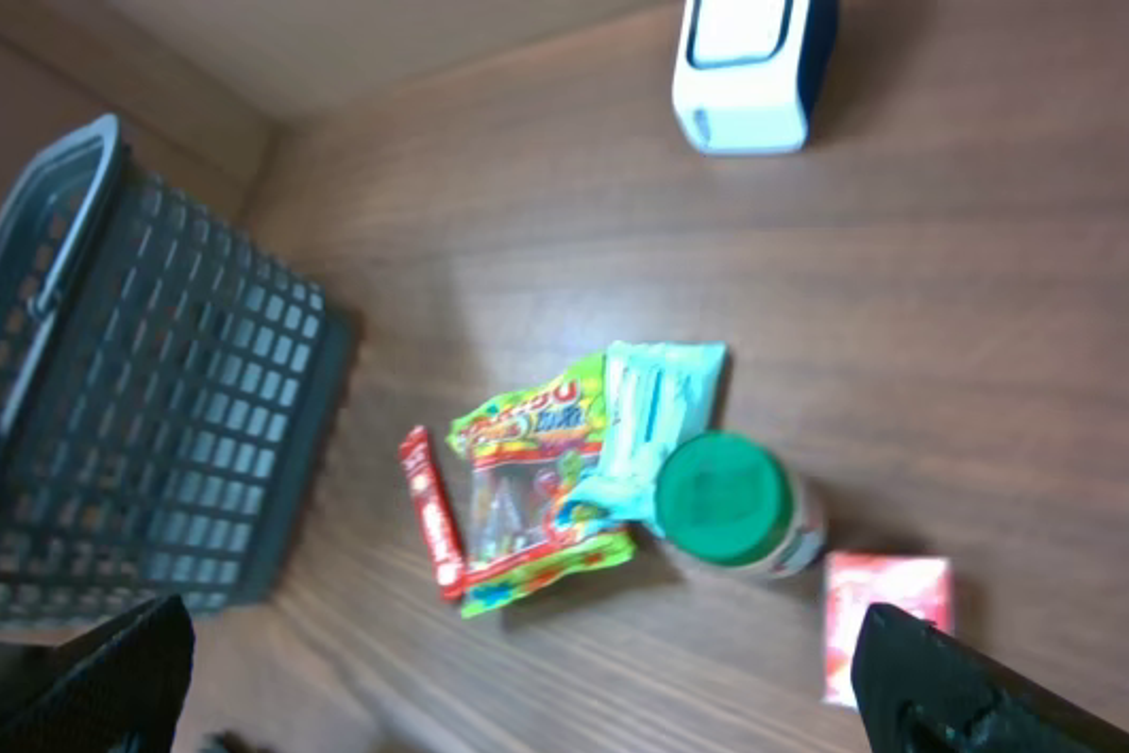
How wide is the small can, so I know how far to open the claw, in centimeters?

6.0

Camera-to-small can range, in centimeters?

33.3

Tell me the actual length of the small can. Use centimeters.

9.8

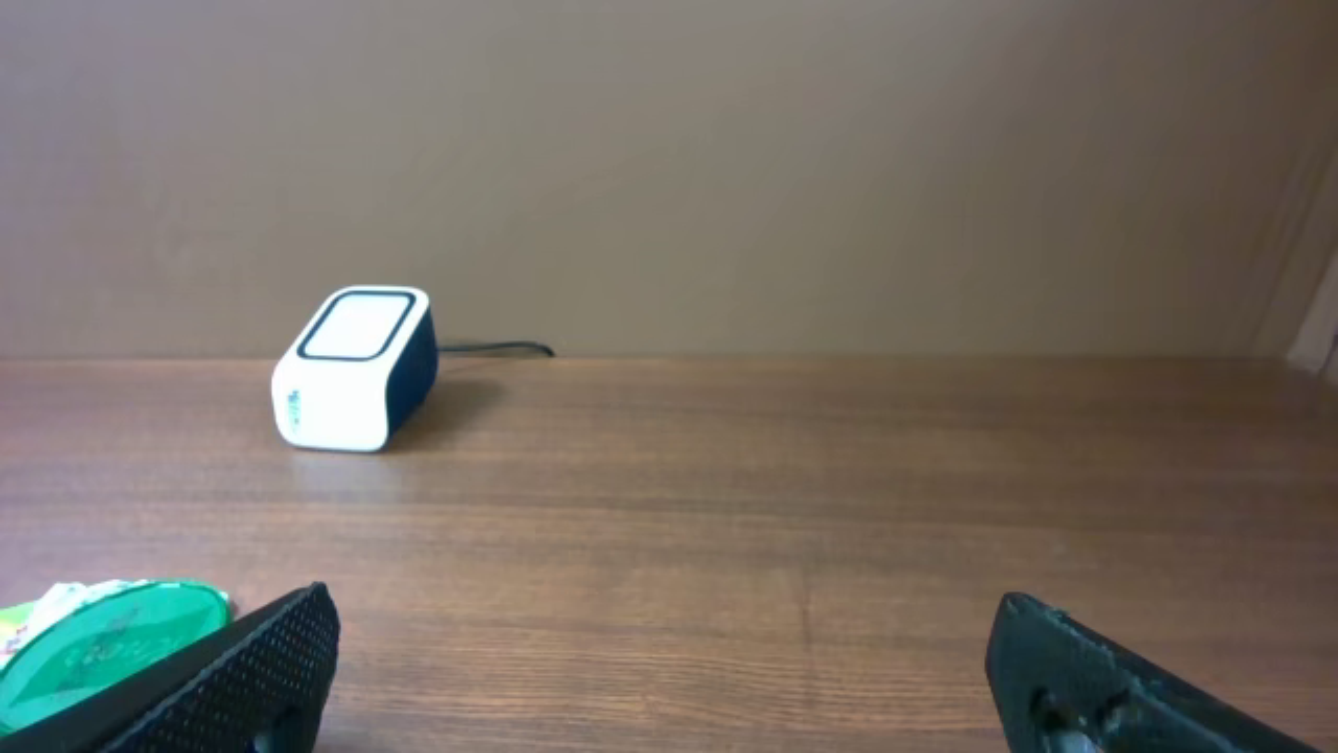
How wide is the small white barcode scanner, so I know how far to open the claw, in centimeters?

11.3

Camera-to-small white barcode scanner range, in centimeters?

47.9

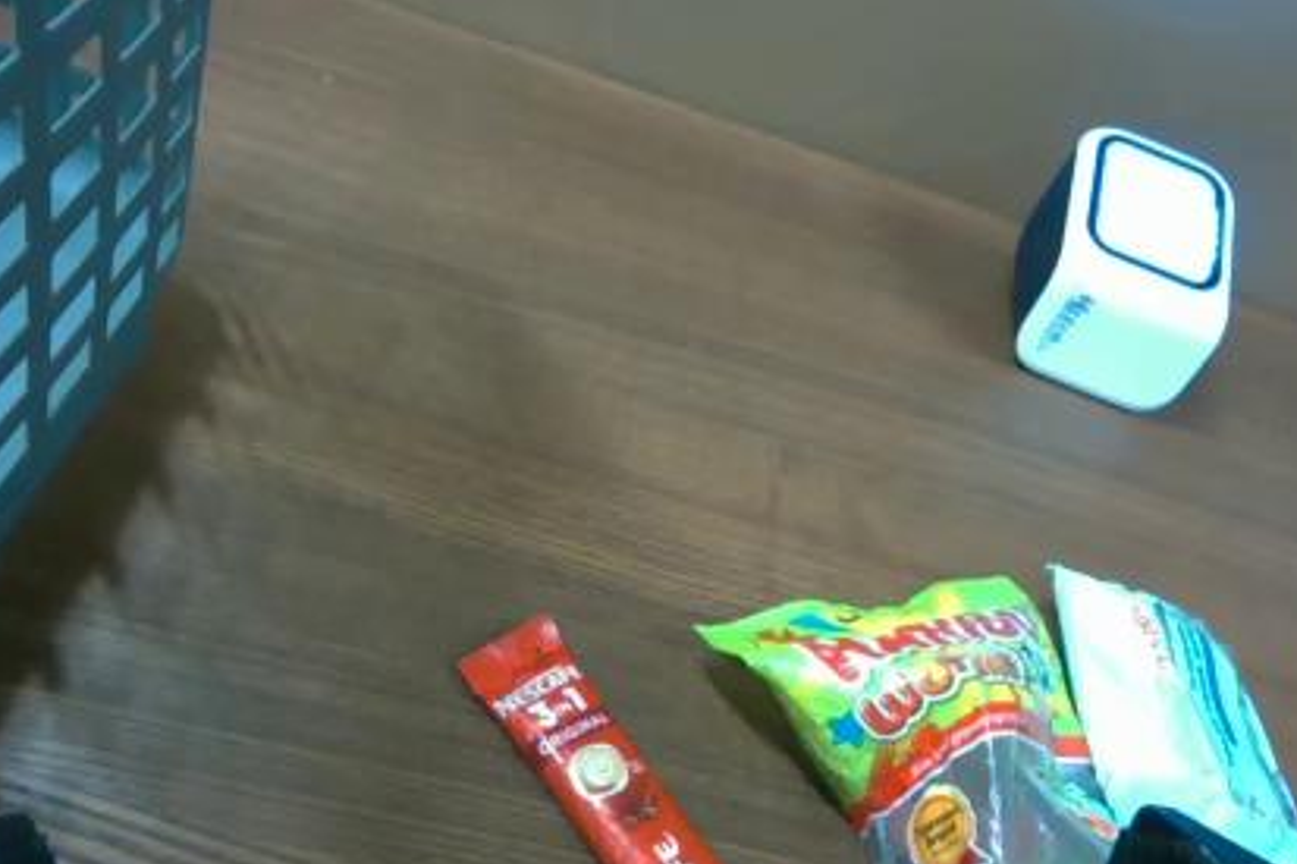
Camera-to-small white barcode scanner range, in centimeters?

49.6

